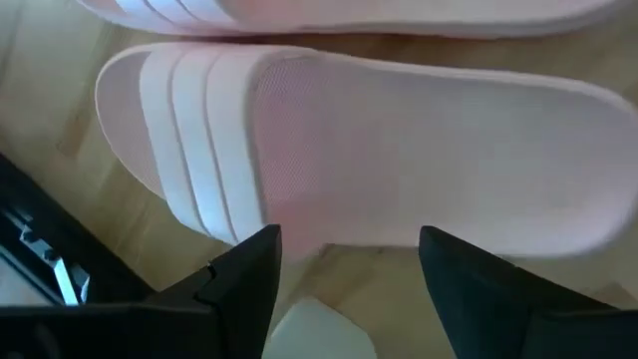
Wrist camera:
Need depth of the spot at [308, 335] from the camera. (in centimetres) Digits only.

22.2

From the camera's point of view, is the spot at [470, 99] more than 10 centimeters away? True or false?

True.

is the spot at [415, 315] more distant from the lens than the spot at [194, 100]
True or false?

True.

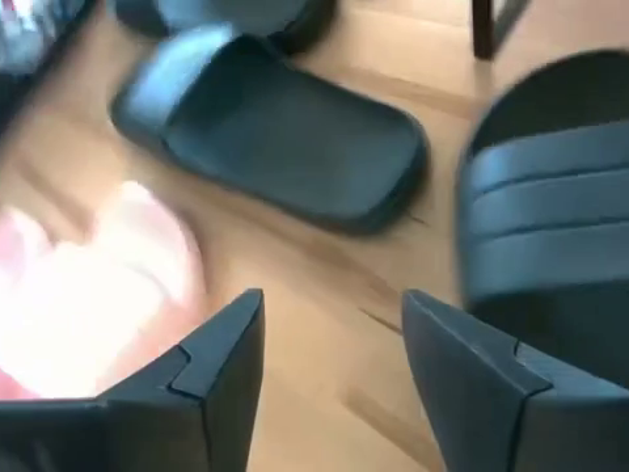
Need depth of the spot at [392, 336] from the camera. (in centimetres) Digits only.

21.4

From the camera's point of view, is the spot at [223, 224] more than 20 centimeters away? True or false?

True.

is the spot at [480, 253] more distant from the lens than the spot at [342, 228]
True or false?

False.

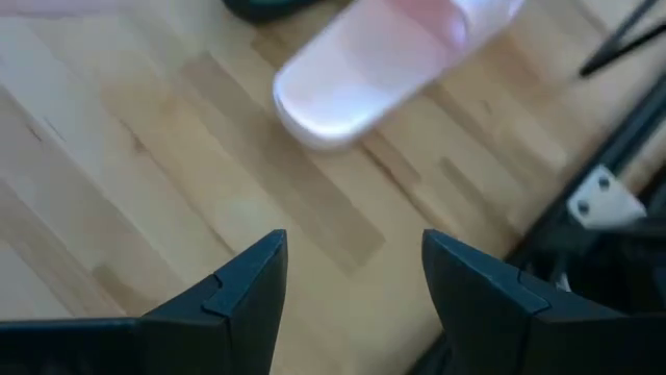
Need depth of the spot at [537, 240] from the camera. (in centimetres) Digits only.

26.4

From the camera's point of view, is the spot at [229, 80] more than 40 centimeters away? True or false?

False.

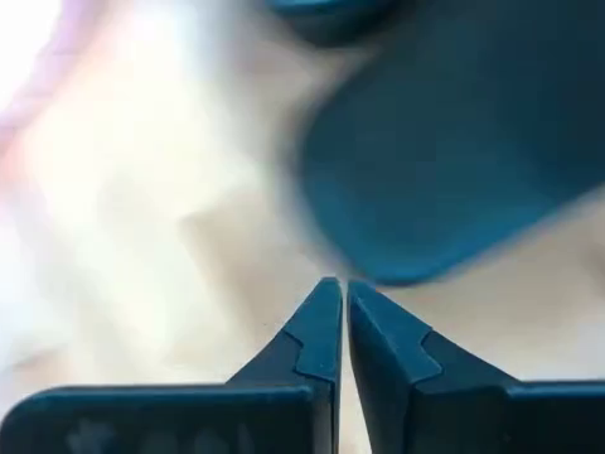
Need depth of the spot at [381, 183] from the camera. (in centimetres) Digits only.

15.3

From the camera's point of view, is the spot at [232, 333] more than 9 centimeters away? True or false?

True.

